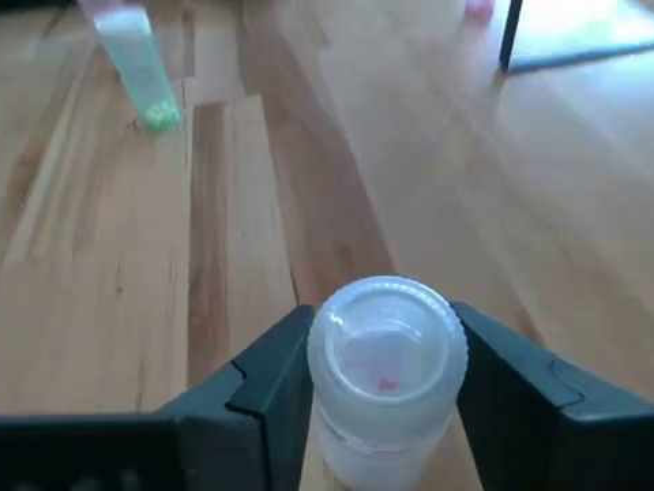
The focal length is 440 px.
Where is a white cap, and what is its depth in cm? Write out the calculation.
Location: (384, 358)
Edge pixels: (387, 277), (387, 443)
Apparent span = 443 - 277 = 166 px
Physical span ≈ 3.3 cm
Distance from the camera = focal length * physical span / apparent span = 440 * 3.3 / 166 = 8.7 cm
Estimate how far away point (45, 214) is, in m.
0.225
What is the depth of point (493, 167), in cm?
22.7
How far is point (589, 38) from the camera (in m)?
0.308
